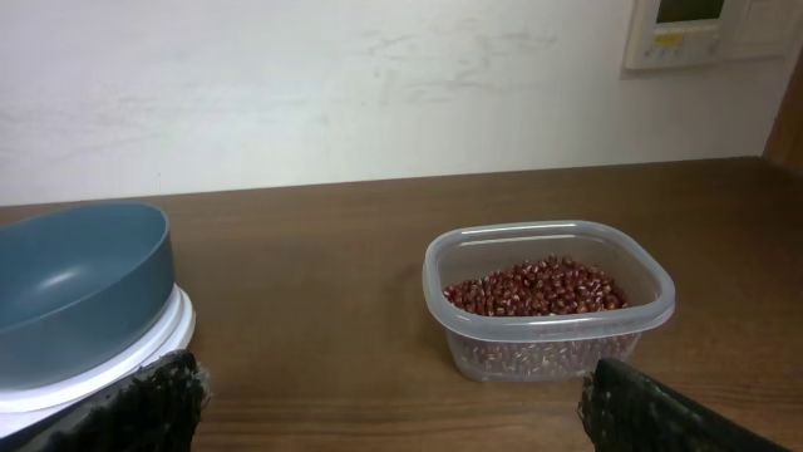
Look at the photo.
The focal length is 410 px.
For this image, determine the depth of the bowl at [88, 278]. (Unit: cm) Just the number. 35.7
Determine whether the bowl at [88, 278] is positioned to the right of the gripper in the frame. Nope.
